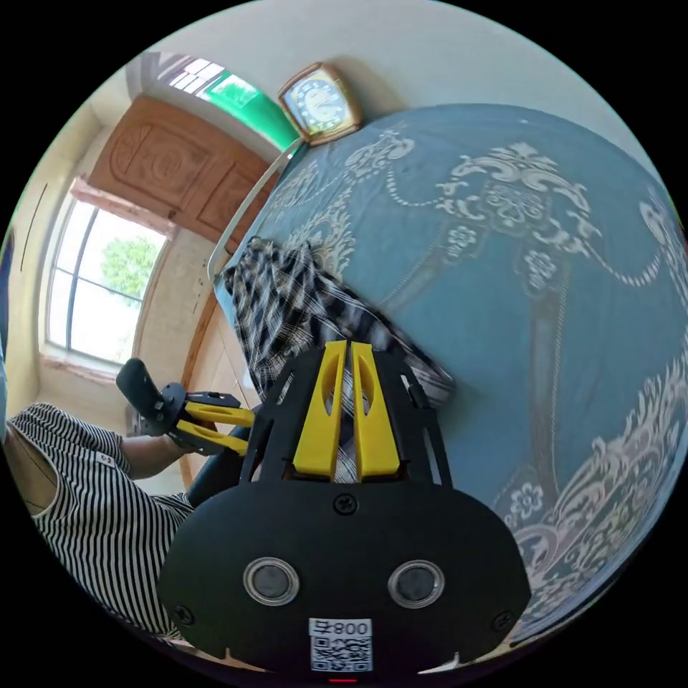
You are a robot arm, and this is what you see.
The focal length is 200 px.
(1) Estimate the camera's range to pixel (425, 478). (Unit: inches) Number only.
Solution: 2.2
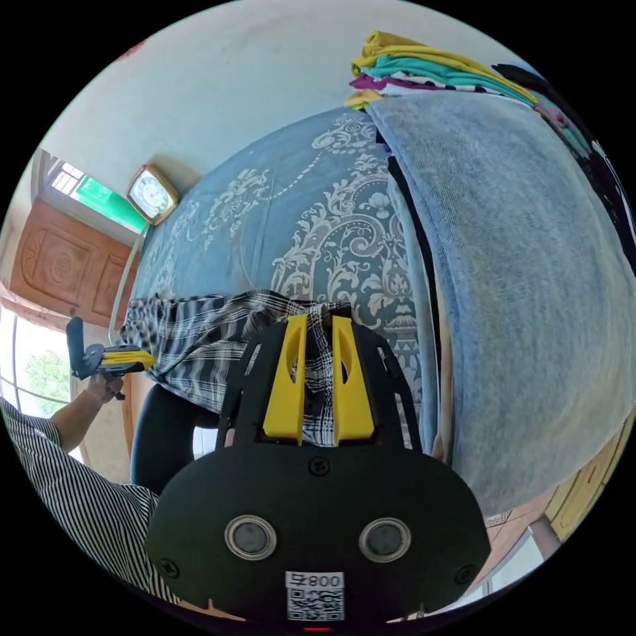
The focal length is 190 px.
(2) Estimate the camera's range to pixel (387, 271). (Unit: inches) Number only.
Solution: 7.2
